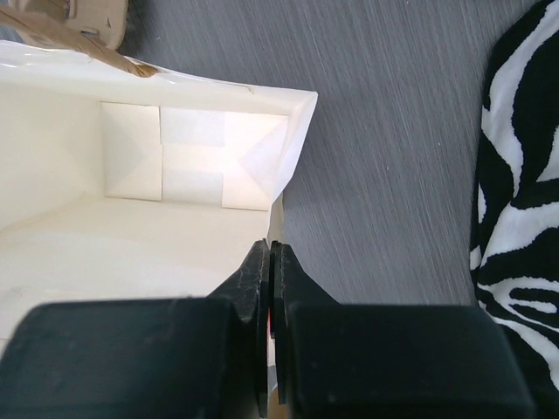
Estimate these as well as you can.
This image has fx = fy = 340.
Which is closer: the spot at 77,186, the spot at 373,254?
The spot at 77,186.
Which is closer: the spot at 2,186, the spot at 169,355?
The spot at 169,355.
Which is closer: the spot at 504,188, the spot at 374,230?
The spot at 504,188.
